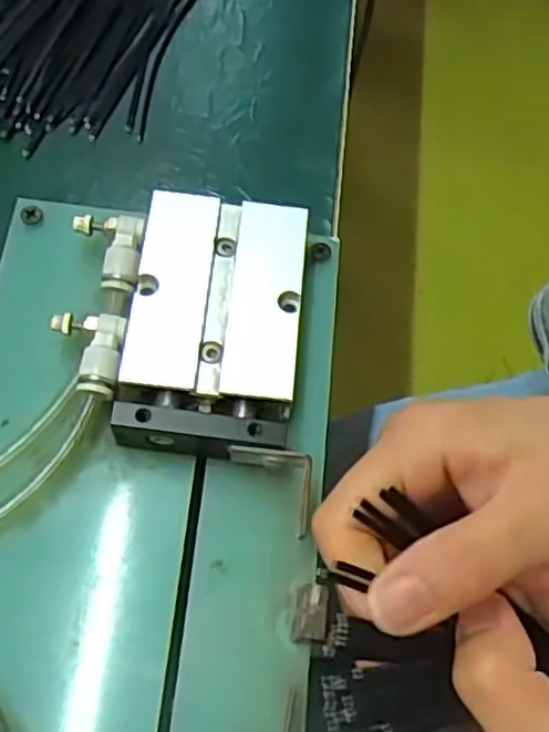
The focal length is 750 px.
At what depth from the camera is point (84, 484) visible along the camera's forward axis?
0.239 metres

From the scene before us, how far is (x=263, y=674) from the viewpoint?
216 millimetres

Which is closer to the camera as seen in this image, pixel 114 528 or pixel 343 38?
pixel 114 528

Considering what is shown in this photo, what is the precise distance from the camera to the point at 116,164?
0.308m

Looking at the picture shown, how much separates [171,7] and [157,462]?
0.213 metres

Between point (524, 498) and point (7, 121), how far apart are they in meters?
0.243

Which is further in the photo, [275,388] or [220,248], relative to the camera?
[220,248]

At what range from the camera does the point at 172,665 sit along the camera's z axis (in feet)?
0.716

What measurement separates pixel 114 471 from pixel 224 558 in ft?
0.149

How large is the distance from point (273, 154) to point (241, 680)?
20.1 centimetres

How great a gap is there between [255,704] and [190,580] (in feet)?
0.133

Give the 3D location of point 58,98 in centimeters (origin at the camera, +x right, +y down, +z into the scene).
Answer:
(-8.8, -10.9, 31.3)

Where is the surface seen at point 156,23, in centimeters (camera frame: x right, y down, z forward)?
(-5.1, -14.9, 33.4)

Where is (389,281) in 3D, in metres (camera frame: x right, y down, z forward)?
(0.176, -0.128, 1.152)

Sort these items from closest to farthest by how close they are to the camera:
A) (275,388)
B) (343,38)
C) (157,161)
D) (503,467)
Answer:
(503,467), (275,388), (157,161), (343,38)

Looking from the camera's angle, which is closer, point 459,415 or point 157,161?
point 459,415

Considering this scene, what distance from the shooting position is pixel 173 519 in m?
0.235

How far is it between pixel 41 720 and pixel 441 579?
11.9 cm

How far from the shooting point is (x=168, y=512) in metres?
0.236

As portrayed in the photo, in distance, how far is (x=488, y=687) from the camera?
188mm

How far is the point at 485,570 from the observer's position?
191mm

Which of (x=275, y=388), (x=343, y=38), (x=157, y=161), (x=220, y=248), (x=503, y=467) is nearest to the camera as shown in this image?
(x=503, y=467)

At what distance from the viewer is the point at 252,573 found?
0.751ft
